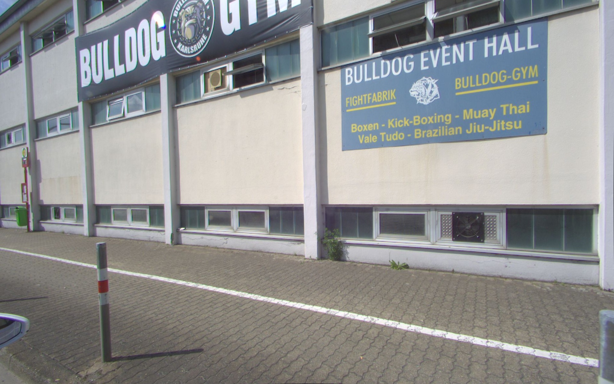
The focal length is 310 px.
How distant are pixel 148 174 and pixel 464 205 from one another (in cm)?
801

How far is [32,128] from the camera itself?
1238cm

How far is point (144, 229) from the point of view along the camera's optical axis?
354 inches

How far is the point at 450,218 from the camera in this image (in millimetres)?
4895

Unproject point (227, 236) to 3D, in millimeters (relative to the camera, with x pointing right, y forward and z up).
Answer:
(-1850, 7307, -875)

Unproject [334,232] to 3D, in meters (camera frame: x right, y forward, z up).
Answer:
(0.49, 5.67, -0.60)

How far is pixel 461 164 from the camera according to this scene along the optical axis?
188 inches

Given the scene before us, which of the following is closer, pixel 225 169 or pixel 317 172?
pixel 317 172

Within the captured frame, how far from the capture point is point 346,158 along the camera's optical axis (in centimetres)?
571

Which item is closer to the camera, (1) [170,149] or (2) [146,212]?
(1) [170,149]

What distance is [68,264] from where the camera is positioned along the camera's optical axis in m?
6.33

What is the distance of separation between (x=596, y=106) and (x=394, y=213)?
2903mm

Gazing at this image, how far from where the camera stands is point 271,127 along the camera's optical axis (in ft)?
21.5

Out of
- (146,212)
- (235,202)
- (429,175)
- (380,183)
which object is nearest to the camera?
(429,175)

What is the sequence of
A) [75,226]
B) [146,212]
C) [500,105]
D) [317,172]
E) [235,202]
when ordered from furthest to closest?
[75,226] > [146,212] > [235,202] > [317,172] > [500,105]

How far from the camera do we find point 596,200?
156 inches

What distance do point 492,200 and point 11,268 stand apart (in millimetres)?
8822

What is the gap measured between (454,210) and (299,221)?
2.80 metres

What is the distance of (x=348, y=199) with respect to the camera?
5734 mm

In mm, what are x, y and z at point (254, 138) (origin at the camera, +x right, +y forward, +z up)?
(-1150, 6808, 1243)

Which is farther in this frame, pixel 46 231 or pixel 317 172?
pixel 46 231

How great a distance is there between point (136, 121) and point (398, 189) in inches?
304

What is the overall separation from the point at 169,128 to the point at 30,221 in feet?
29.6
